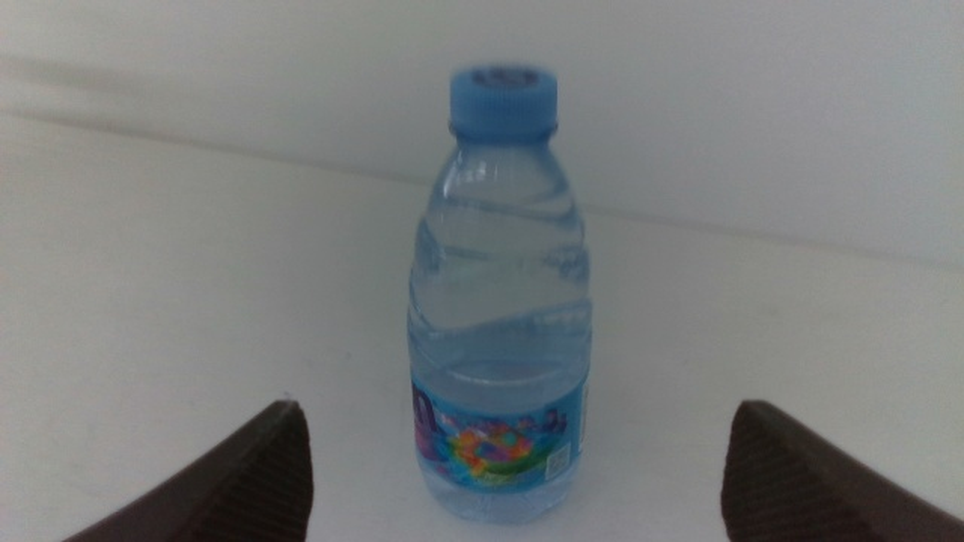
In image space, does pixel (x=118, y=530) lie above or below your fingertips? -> Pixel (x=118, y=530) appears below the fingertips in the picture.
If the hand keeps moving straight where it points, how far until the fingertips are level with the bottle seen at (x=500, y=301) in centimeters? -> 9.0 centimetres in the pointing direction.
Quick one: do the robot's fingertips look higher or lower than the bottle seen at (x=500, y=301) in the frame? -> In the frame, the robot's fingertips appear lower than the bottle seen at (x=500, y=301).
